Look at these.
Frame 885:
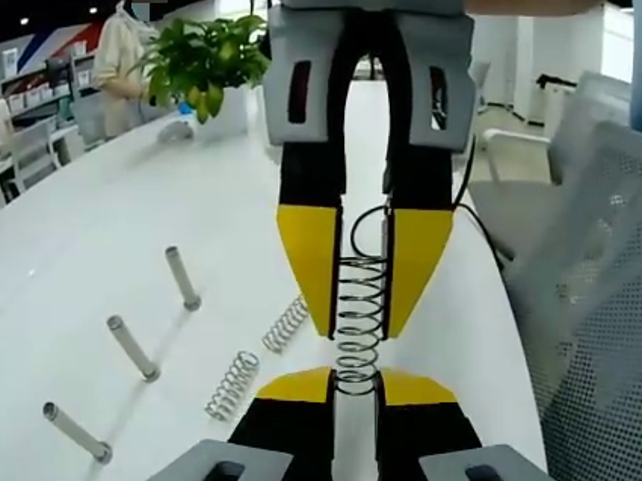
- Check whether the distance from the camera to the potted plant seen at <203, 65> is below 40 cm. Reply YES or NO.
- NO
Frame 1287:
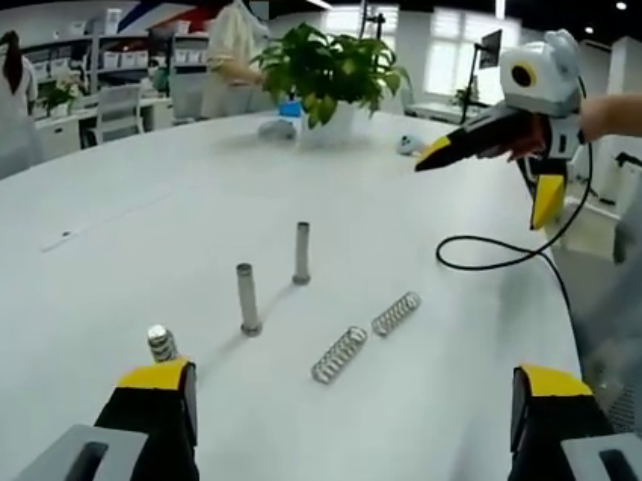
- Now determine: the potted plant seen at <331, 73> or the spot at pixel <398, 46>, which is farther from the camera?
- the spot at pixel <398, 46>
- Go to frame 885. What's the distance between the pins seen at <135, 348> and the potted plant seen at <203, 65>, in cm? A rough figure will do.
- 63 cm
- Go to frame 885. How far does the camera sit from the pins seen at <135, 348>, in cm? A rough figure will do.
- 18 cm
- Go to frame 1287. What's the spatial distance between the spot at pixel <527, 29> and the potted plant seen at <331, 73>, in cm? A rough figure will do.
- 533 cm
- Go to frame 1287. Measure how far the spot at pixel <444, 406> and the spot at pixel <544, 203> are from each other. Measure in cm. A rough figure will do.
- 16 cm
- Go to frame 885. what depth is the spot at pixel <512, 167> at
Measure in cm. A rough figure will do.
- 221 cm
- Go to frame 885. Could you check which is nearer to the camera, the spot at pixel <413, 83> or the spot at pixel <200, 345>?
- the spot at pixel <413, 83>
